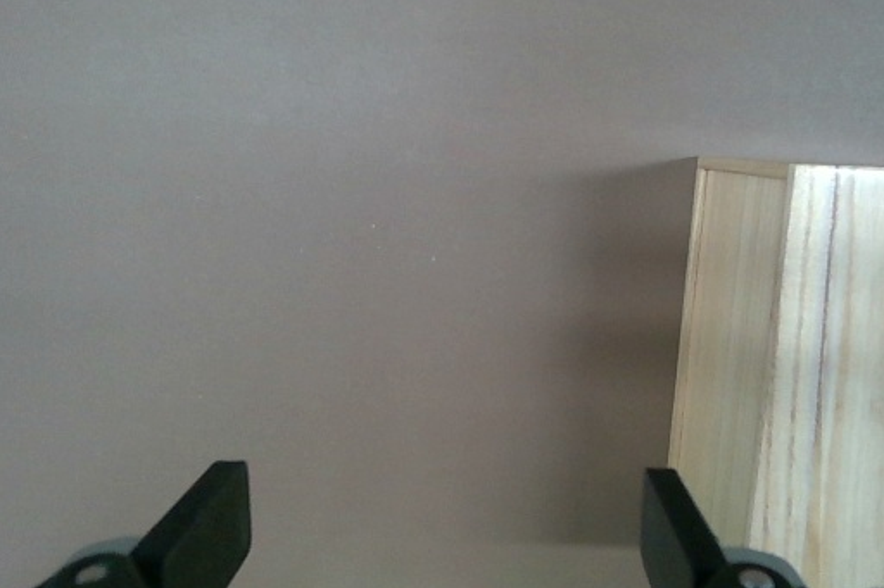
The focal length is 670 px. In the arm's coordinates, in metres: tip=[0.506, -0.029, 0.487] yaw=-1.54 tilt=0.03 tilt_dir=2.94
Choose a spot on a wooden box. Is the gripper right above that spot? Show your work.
Wooden box: at (853, 419)
Going straight down, the gripper lands at: (482, 256)
Error right in the picture ≈ 0.258 m
Error up in the picture ≈ -0.091 m
Picture right, in the arm's axes = (cos(yaw), sin(yaw)) = (cos(-1.54), sin(-1.54)) = (0.031, -1.000)
Picture up, in the arm's axes = (-sin(yaw), cos(yaw)) = (1.000, 0.031)
Move = error right × picture right + error up × picture up = 0.258 × (0.031, -1.000) + (-0.091) × (1.000, 0.031) = (-0.083, -0.261) m
Target = tip + move = (0.506, -0.029) + (-0.083, -0.261) = (0.423, -0.290) m
Length of the move = √((-0.083)² + (-0.261)²) = 0.274 m
Lined up (within 0.02 m)? 0.274 ≥ 0.02, so no
